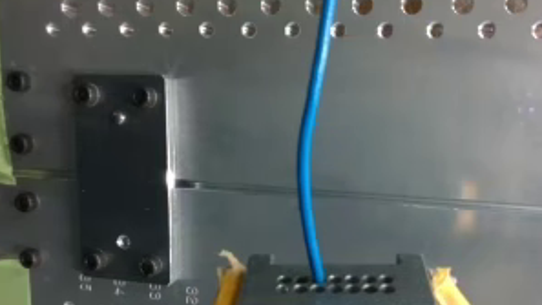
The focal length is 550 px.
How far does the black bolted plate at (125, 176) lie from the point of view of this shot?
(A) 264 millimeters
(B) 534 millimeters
A
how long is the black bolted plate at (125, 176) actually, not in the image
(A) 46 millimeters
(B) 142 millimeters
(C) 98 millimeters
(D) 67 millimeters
C
